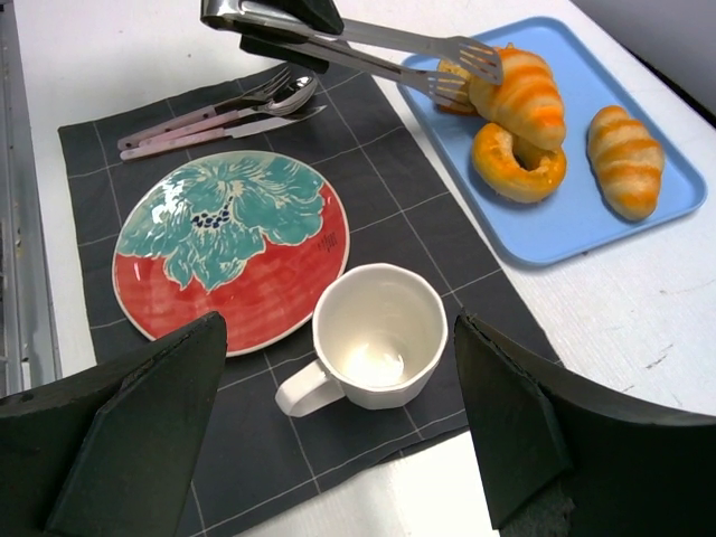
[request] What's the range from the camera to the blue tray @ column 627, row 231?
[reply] 16.0 inches
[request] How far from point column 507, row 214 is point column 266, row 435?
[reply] 11.7 inches
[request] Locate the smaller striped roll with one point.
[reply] column 627, row 157
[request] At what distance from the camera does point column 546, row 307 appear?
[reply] 15.1 inches
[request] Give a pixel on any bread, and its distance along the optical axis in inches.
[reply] column 523, row 95, 15.8 inches
